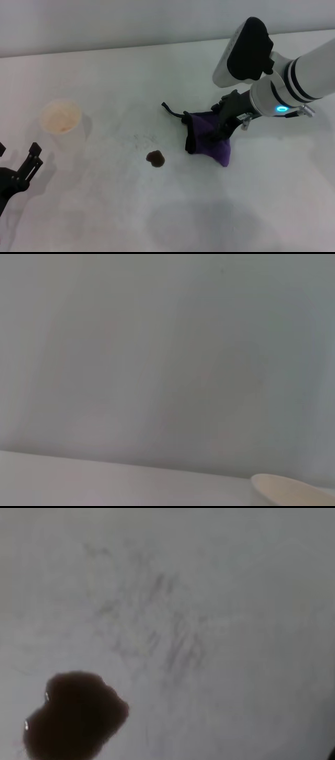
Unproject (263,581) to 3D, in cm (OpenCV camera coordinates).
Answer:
(3.9, -2.1, 26.9)

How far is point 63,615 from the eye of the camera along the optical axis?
0.857 ft

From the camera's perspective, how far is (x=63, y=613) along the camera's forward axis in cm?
26.2

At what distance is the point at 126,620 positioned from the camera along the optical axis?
260 mm

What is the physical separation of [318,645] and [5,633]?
0.391 feet

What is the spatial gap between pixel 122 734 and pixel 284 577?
0.299 ft

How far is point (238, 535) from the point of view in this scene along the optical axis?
28.0cm

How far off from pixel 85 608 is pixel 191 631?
4.2 cm

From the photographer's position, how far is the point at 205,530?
281 millimetres

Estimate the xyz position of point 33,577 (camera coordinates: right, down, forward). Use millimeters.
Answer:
(-53, -23, 269)

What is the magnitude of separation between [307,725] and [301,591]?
5.7 cm

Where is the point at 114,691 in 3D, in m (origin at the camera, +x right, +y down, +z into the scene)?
(-0.019, 0.021, 0.247)

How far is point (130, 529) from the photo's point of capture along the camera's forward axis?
0.280 m

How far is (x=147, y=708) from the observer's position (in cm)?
24.4

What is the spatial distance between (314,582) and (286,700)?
54mm

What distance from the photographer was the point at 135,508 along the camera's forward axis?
0.938ft

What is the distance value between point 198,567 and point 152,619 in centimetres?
3.1

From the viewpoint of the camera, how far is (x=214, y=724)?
241 mm
